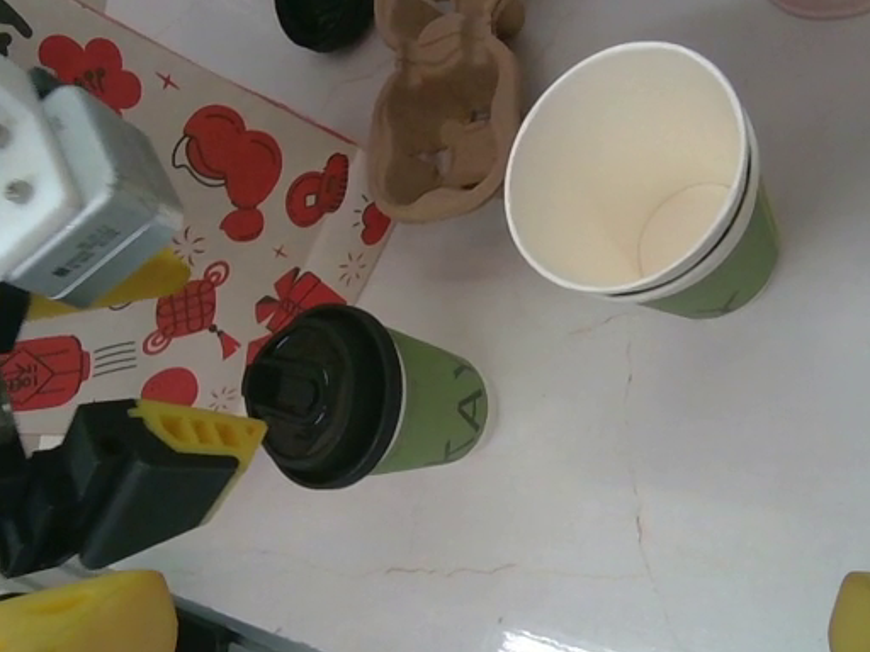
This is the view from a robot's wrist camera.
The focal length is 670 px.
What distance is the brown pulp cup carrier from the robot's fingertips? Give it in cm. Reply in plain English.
36.5 centimeters away.
